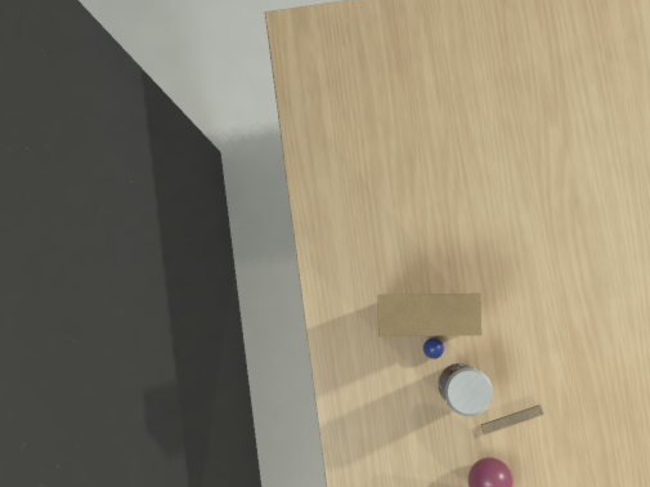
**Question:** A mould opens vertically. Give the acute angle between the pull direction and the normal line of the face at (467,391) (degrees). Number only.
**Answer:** 0

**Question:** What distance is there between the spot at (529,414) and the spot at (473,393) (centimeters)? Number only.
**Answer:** 15.7

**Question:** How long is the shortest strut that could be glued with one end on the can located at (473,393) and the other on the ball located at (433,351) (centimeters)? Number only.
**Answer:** 2.0

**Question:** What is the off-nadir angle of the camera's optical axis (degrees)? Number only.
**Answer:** 10

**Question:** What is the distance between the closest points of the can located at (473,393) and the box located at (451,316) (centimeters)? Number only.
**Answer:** 4.4

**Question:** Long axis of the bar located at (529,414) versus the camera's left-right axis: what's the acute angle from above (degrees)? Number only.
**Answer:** 18

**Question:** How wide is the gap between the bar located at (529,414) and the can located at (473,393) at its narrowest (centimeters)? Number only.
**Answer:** 3.6

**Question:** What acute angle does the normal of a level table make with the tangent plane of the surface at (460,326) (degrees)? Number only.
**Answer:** 90

